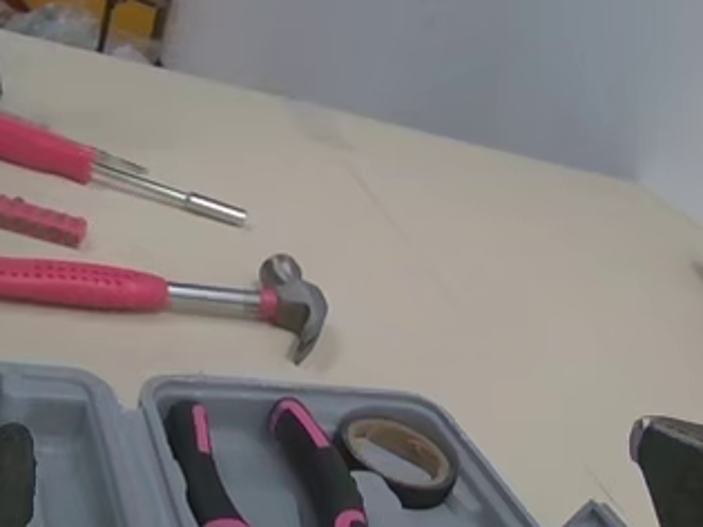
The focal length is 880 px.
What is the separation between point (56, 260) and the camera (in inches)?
14.92

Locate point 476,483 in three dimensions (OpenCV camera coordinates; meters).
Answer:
(0.042, 0.075, 0.298)

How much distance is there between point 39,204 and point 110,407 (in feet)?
0.646

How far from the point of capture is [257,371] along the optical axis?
348 millimetres

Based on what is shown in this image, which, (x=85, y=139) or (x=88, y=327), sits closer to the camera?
(x=88, y=327)

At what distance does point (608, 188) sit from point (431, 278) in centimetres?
45.3

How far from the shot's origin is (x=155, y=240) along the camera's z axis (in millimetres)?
431

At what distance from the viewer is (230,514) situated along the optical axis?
0.764ft

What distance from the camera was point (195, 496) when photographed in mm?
237

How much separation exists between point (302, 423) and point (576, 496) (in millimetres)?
132

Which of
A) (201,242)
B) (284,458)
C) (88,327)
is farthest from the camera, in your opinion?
(201,242)

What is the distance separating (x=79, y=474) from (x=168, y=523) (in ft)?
0.109

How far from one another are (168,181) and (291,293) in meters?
0.153

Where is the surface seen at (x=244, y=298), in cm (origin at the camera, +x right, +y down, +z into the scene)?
(-4.8, 1.5, 38.6)

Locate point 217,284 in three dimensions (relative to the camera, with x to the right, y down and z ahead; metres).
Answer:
(-0.064, 0.010, 0.411)

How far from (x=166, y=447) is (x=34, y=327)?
10.1 cm

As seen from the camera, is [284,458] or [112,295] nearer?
[284,458]

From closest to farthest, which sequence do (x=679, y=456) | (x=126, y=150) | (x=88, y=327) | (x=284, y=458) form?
(x=679, y=456) → (x=284, y=458) → (x=88, y=327) → (x=126, y=150)

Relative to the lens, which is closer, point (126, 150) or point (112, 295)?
point (112, 295)

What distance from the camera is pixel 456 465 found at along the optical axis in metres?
0.302

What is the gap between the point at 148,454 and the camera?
0.807 ft

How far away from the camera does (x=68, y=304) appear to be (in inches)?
13.52

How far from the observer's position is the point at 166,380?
27.7 cm
